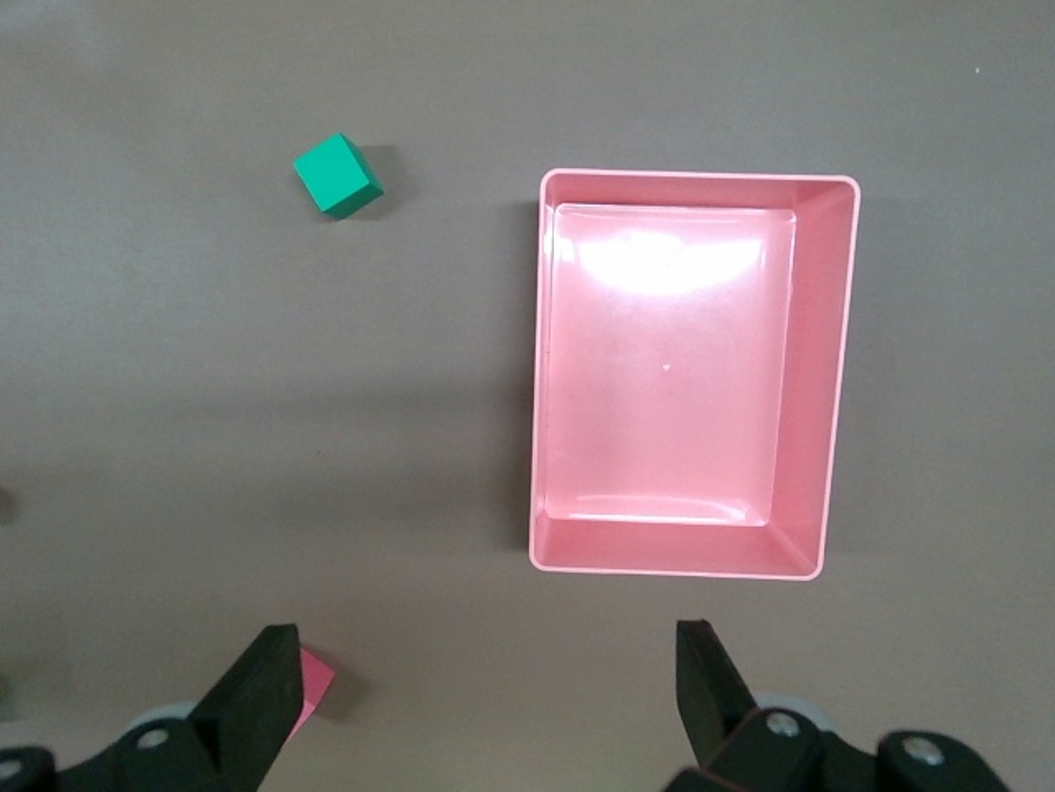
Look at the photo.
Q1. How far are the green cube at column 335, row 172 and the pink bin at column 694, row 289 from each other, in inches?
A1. approx. 13.1 inches

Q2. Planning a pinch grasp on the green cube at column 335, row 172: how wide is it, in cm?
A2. approx. 5.3 centimeters

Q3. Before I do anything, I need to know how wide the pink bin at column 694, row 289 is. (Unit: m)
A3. approx. 0.257 meters

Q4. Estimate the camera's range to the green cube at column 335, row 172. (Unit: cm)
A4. approx. 53.4 centimeters

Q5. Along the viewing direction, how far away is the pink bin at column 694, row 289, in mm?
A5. approx. 589 millimeters

